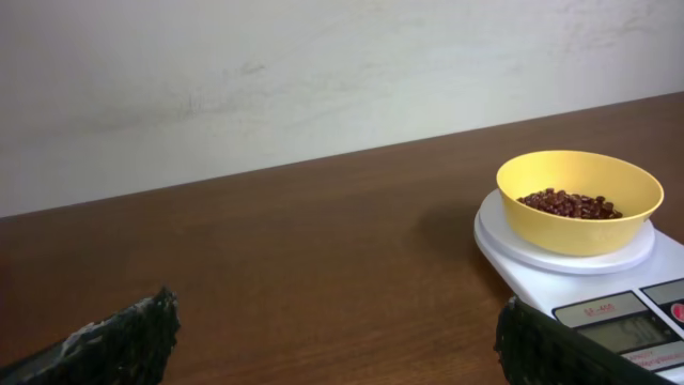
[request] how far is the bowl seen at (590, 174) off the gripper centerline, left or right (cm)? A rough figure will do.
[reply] The off-center distance of the bowl seen at (590, 174) from the gripper centerline is 24 cm right.
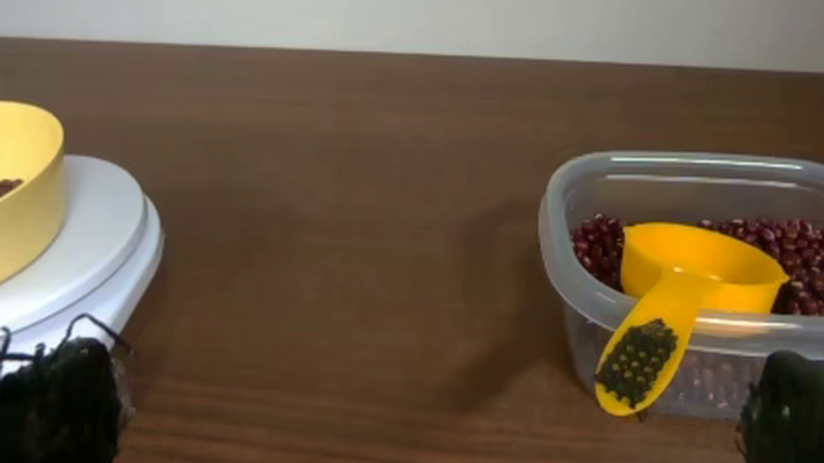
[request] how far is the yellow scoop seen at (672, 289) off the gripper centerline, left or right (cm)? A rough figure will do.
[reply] The off-center distance of the yellow scoop seen at (672, 289) from the gripper centerline is 9 cm right.
